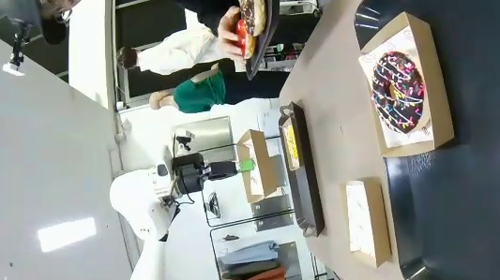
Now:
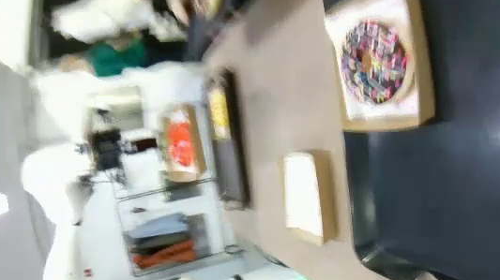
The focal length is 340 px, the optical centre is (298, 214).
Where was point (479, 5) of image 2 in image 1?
[477, 28]
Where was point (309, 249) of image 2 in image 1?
[367, 271]
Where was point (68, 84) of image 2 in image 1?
[158, 118]
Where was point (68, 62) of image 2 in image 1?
[158, 99]
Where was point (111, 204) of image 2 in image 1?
[205, 232]
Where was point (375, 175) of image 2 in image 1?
[416, 199]
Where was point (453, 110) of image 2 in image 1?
[469, 133]
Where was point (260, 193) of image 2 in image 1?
[330, 220]
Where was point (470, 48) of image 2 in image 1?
[475, 71]
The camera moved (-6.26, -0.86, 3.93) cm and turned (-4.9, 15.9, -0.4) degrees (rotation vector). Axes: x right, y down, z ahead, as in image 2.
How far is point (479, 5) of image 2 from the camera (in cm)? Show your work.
Same point in image 1: (477, 28)
Lens distortion: too large to triangulate
Depth by eye: about 21.7 cm
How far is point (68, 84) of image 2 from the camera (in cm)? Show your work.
Same point in image 1: (158, 118)
Lens distortion: too large to triangulate
Depth by eye: about 329.4 cm
